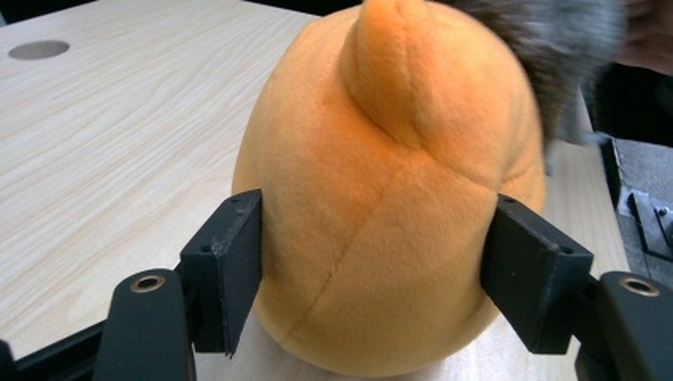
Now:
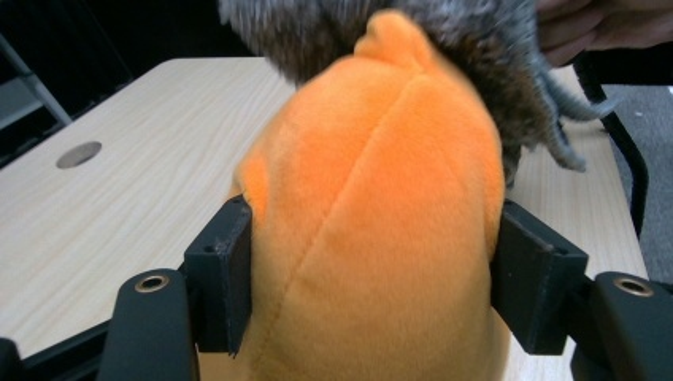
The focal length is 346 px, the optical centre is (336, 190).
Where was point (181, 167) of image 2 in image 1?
[165, 84]
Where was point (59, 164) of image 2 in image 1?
[12, 54]
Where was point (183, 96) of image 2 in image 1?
[173, 20]
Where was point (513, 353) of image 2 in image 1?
hidden
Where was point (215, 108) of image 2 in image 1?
[208, 39]
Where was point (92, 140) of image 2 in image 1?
[58, 39]
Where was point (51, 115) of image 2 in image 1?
out of view
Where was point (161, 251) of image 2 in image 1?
[133, 157]
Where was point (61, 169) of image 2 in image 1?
[14, 58]
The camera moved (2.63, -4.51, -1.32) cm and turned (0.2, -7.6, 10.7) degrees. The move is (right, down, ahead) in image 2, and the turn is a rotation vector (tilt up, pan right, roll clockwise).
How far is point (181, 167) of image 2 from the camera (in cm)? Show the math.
In image 1: (165, 84)
Lens distortion: small
With the camera's turn undone = (165, 84) rotated by (-0.2, 7.6, -10.7) degrees = (204, 119)
Shift in y = 119 - 167 = -48 px
Pixels from centre = 119 - 190 = -71 px
Depth = (focal length · move down - pixels from centre · move ahead) / shift = (346 · (-4.51) - (-71) · (-1.32)) / (-48) = (-1560.46 - 93.72) / (-48) = -1654.18 / (-48) = 34.5 cm
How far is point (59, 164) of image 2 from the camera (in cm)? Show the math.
In image 1: (12, 54)
Lens distortion: small
With the camera's turn undone = (12, 54) rotated by (-0.2, 7.6, -10.7) degrees = (73, 122)
Shift in y = 122 - 164 = -42 px
Pixels from centre = 122 - 190 = -68 px
Depth = (focal length · move down - pixels from centre · move ahead) / shift = (346 · (-4.51) - (-68) · (-1.32)) / (-42) = (-1560.46 - 89.76) / (-42) = -1650.22 / (-42) = 39.3 cm
